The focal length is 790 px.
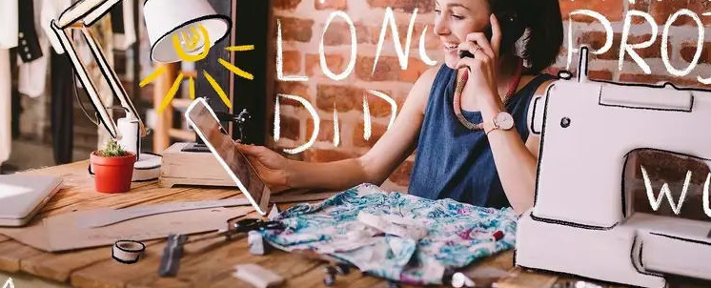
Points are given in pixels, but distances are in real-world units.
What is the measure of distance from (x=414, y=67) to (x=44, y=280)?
4.70 ft

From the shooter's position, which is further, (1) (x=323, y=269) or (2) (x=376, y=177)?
(2) (x=376, y=177)

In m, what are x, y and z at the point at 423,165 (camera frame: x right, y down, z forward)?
(0.19, 0.06, 2.23)

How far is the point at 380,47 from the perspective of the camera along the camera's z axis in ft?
8.38

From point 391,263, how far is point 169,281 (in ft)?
1.22

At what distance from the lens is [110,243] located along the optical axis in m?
1.49

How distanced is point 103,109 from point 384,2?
97cm

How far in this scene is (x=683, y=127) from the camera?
1298 mm

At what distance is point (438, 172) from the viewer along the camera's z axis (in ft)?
7.18

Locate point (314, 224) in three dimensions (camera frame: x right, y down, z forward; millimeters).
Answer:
(-83, 162, 1598)

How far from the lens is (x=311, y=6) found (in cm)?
266

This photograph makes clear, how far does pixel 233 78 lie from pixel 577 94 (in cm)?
149

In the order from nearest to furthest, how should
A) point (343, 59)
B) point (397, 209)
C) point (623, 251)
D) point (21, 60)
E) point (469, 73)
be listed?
point (623, 251) < point (397, 209) < point (469, 73) < point (343, 59) < point (21, 60)

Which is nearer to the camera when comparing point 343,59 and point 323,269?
point 323,269

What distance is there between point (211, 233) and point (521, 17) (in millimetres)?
1051

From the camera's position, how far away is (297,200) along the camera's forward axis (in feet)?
6.10

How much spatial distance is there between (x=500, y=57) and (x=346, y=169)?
0.52 m

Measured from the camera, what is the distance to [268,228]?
157cm

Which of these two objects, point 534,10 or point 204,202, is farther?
point 534,10

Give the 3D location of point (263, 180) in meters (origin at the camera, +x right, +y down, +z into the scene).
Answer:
(-0.22, 0.09, 1.93)

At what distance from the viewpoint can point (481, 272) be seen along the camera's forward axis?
1375mm

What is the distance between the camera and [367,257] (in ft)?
4.58

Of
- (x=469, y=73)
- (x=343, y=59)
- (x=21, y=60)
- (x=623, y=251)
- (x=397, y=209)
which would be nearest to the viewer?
(x=623, y=251)
